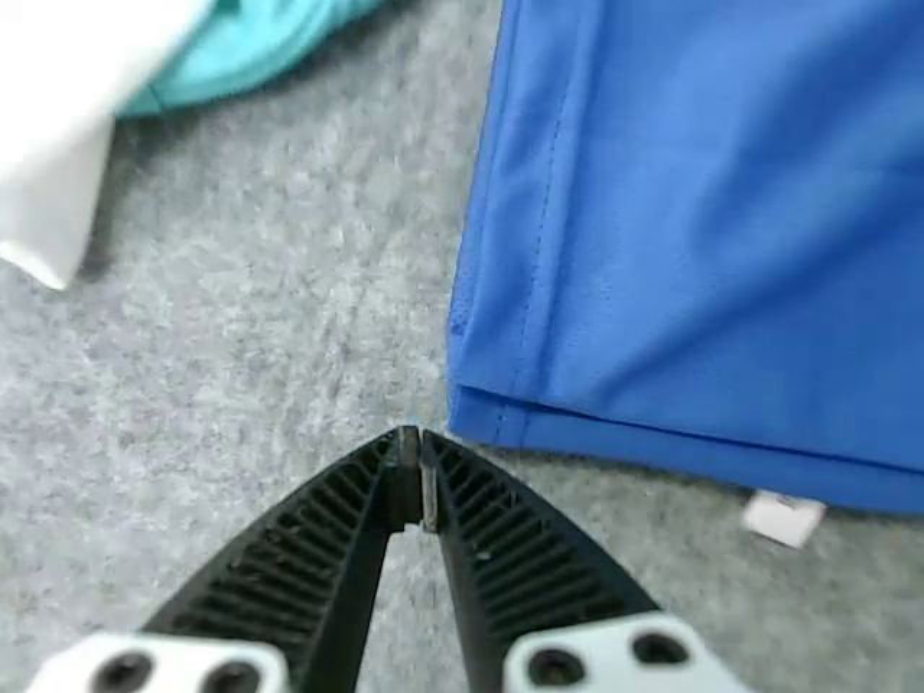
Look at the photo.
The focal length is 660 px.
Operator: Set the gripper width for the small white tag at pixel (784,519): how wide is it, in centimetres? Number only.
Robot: 1.0
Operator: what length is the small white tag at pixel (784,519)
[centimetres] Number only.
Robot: 1.6
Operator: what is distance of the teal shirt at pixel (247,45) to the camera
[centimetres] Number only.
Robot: 13.5
